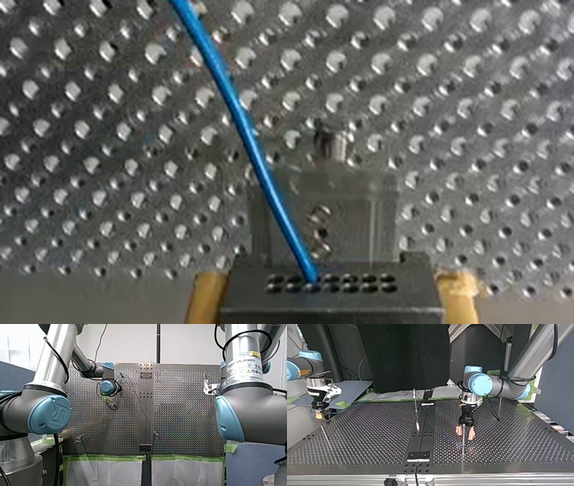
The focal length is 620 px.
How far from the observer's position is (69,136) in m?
0.285

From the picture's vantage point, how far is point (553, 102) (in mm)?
250

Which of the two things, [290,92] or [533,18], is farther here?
[290,92]

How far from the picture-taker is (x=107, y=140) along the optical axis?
0.932ft

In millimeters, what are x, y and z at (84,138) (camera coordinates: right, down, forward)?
(-89, -10, 284)

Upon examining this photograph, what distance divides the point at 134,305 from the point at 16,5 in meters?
0.163

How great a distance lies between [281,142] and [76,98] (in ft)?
0.291

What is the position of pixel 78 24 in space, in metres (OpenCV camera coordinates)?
(-0.082, -0.054, 0.256)

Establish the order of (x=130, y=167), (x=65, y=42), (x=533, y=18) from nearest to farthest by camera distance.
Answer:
(x=533, y=18), (x=65, y=42), (x=130, y=167)

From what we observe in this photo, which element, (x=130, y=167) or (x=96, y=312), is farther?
(x=96, y=312)

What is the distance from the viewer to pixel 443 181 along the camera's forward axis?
0.277 metres

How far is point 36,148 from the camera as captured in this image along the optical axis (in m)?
0.291

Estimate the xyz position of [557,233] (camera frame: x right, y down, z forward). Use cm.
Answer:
(12.7, 3.4, 28.6)

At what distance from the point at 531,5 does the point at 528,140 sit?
0.189ft

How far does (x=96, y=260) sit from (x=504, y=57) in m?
0.219

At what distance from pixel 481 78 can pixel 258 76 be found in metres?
0.090

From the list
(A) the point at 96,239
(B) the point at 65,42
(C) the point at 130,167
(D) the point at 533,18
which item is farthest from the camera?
(A) the point at 96,239

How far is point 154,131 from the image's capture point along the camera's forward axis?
27.9 cm

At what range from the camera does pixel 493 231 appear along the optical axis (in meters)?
0.288

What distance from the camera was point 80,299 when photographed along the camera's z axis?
0.341m

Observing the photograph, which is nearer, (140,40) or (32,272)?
(140,40)

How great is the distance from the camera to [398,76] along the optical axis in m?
0.253

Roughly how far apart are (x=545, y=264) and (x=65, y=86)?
0.772ft
